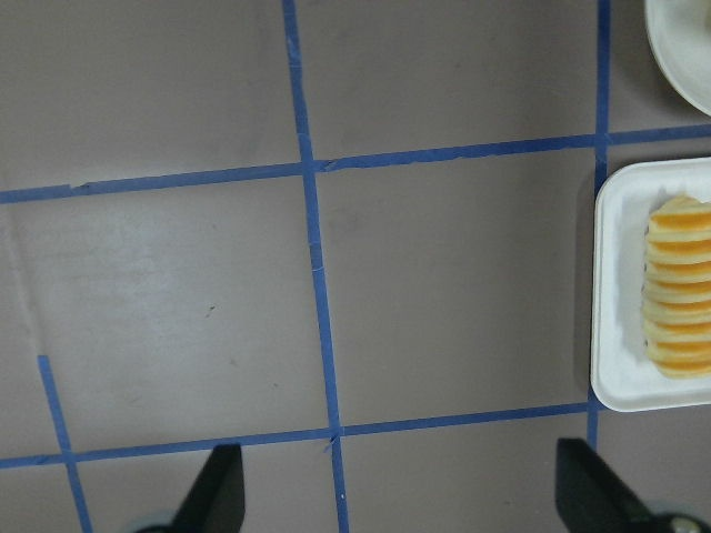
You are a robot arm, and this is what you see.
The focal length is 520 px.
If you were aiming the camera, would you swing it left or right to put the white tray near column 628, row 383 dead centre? right
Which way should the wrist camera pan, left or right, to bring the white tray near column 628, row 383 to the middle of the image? right
